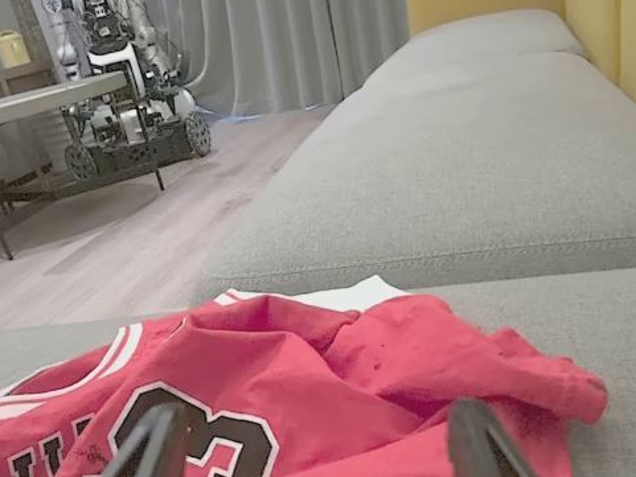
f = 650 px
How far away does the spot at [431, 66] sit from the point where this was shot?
1.48 metres
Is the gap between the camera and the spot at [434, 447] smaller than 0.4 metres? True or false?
true
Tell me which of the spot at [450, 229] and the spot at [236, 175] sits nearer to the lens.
the spot at [450, 229]
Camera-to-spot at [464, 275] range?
0.60 metres
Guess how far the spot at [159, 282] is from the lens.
1.58 metres
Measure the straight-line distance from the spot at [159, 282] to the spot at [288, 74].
2.08 metres
